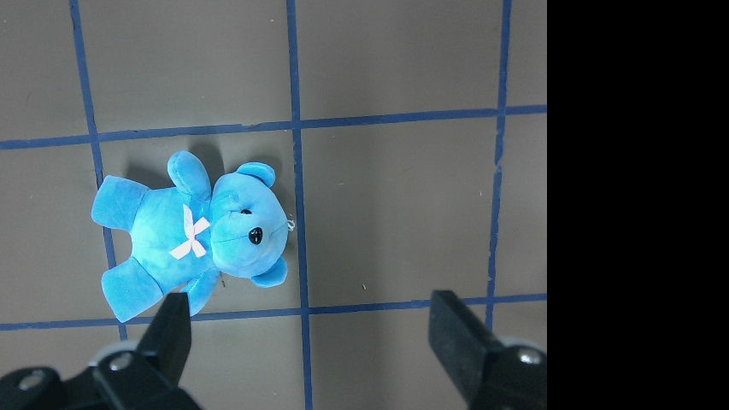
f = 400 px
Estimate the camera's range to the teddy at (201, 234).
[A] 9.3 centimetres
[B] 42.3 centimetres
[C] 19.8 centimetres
[B] 42.3 centimetres
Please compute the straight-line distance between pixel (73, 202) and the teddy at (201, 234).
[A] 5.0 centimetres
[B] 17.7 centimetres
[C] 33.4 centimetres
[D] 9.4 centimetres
[B] 17.7 centimetres
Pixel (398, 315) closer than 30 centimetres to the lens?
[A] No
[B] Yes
[A] No
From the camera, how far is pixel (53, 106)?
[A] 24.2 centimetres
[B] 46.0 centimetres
[B] 46.0 centimetres
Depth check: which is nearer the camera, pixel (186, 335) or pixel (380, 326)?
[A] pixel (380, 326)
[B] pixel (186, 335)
[B] pixel (186, 335)
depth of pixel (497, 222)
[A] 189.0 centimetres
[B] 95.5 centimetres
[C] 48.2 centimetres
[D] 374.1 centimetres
[C] 48.2 centimetres
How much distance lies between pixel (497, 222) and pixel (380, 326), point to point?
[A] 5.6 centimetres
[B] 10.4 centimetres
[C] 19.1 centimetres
[C] 19.1 centimetres
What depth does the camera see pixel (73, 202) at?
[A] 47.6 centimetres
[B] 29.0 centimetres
[A] 47.6 centimetres
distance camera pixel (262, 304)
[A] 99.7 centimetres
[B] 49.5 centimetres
[B] 49.5 centimetres
